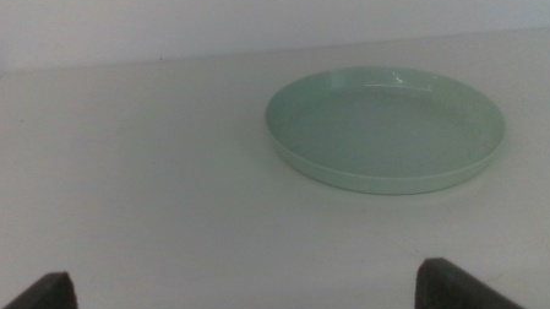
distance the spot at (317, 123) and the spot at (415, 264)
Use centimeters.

18.4

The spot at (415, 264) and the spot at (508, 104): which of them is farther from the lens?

spot at (508, 104)

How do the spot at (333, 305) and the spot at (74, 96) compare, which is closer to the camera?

spot at (333, 305)

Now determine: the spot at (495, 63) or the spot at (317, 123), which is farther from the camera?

spot at (495, 63)

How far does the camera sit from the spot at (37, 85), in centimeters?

58.6

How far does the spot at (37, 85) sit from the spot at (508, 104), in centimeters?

47.0

